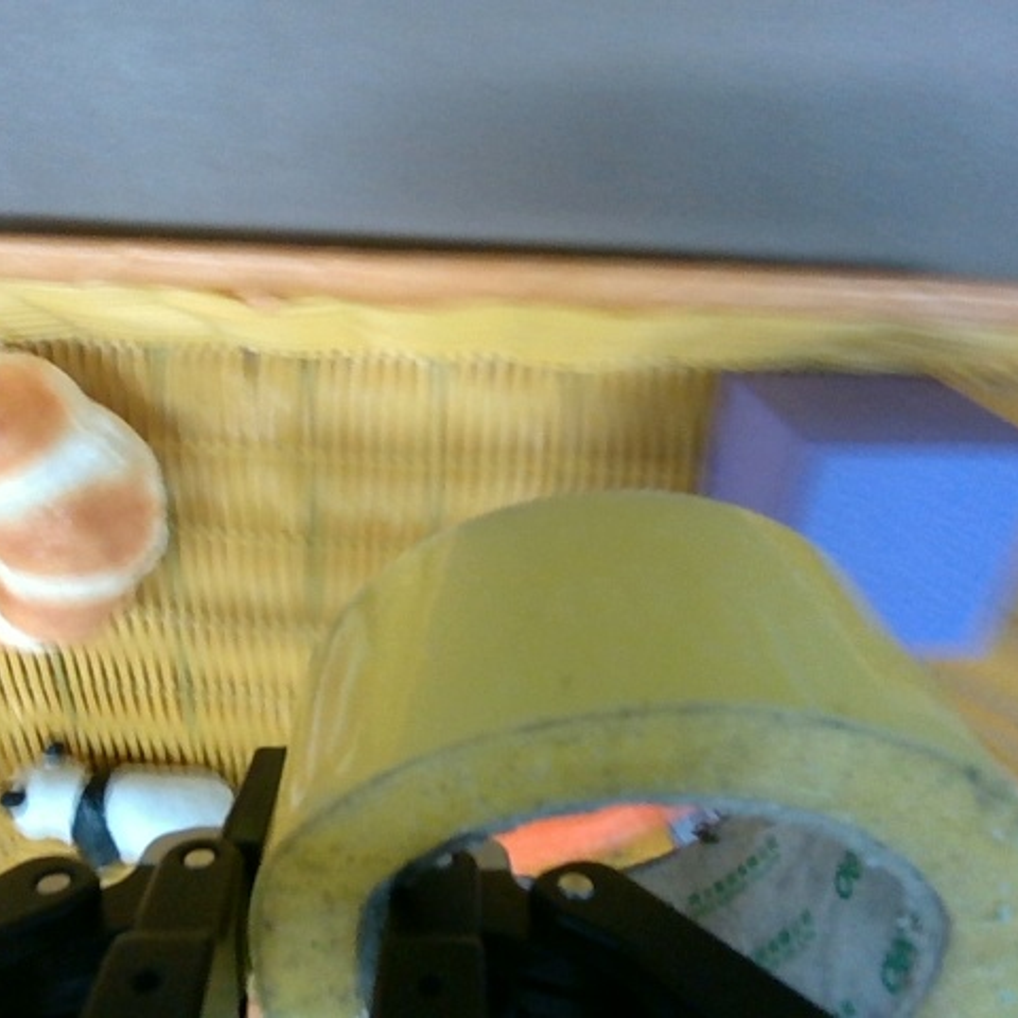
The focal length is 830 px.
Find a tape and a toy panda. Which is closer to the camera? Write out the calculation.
Tape: at (586, 652), depth ≈ 9.6 cm
Toy panda: at (111, 815), depth ≈ 30.8 cm
Compare the depths: 9.6 < 30.8
Closer to the camera: tape
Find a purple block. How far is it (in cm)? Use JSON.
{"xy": [902, 478], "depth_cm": 19.9}
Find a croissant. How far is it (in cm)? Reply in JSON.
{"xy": [58, 482], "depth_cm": 22.5}
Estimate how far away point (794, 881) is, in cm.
13.3
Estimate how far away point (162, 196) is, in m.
0.24
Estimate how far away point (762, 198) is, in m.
0.23
